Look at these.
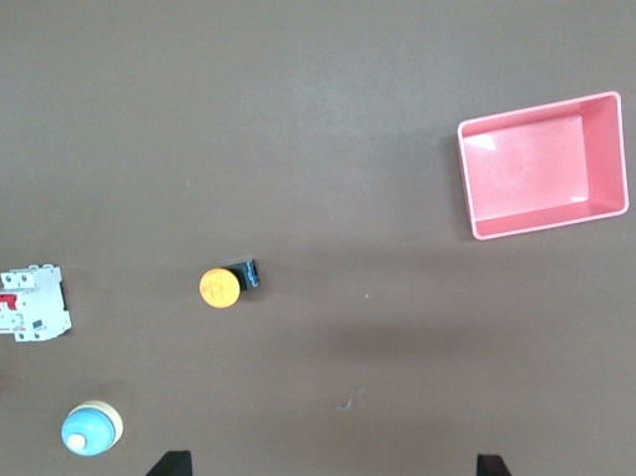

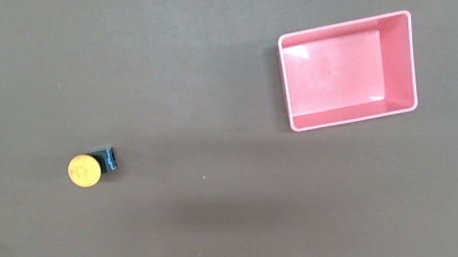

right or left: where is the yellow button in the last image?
Left.
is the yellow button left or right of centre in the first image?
Left.
